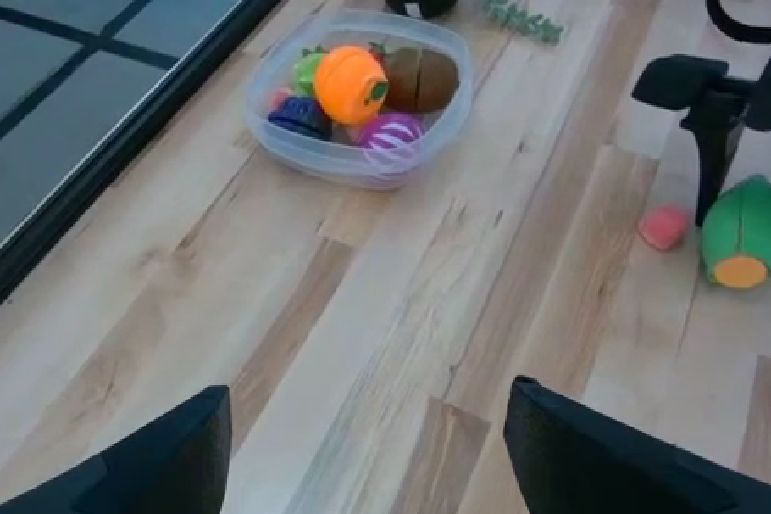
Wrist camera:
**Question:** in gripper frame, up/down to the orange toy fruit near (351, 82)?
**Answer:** 0.076 meters up

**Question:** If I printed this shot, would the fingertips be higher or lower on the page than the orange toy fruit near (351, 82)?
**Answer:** lower

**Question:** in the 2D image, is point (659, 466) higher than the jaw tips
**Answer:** no

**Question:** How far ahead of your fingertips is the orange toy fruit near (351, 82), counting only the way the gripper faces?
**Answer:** 0.335 meters

